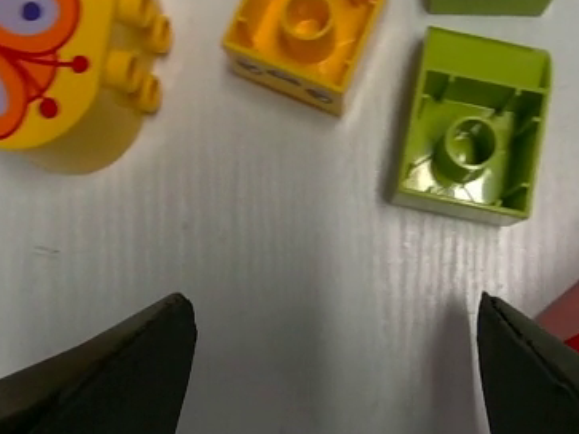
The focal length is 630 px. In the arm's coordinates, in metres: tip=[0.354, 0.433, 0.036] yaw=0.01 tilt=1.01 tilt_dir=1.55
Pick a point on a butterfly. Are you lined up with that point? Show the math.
Butterfly: at (15, 0)
Where the gripper would land if lowered vertically: (334, 310)
Offset right in the picture ~ -0.072 m
Offset up in the picture ~ 0.068 m
Picture right, in the arm's axes = (cos(yaw), sin(yaw)) = (cos(0.01), sin(0.01)) = (1.000, 0.010)
Picture up, in the arm's axes = (-sin(yaw), cos(yaw)) = (-0.010, 1.000)
Move = offset right * picture right + offset up * picture up = -0.072 * (1.000, 0.010) + 0.068 * (-0.010, 1.000) = (-0.073, 0.067) m
Target = tip + move = (0.354, 0.433) + (-0.073, 0.067) = (0.281, 0.500) m
Length of the move = sqrt((-0.073)**2 + 0.067**2) = 0.099 m
Lined up (within 0.02 m)? 0.099 >= 0.02, so no
